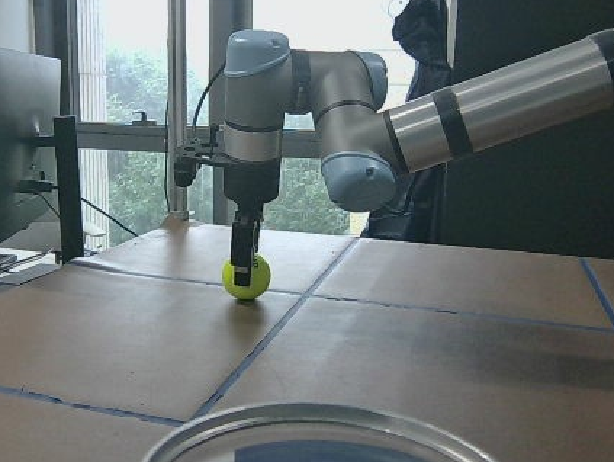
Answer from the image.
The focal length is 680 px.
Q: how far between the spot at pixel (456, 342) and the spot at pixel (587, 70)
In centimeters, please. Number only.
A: 33.0
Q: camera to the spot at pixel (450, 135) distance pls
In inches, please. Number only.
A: 27.6
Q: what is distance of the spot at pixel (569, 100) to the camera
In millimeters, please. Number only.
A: 683
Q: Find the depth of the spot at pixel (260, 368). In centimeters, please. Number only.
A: 71.0
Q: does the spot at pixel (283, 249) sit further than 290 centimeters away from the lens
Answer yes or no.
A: no
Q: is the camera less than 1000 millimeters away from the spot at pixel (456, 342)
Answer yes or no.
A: yes
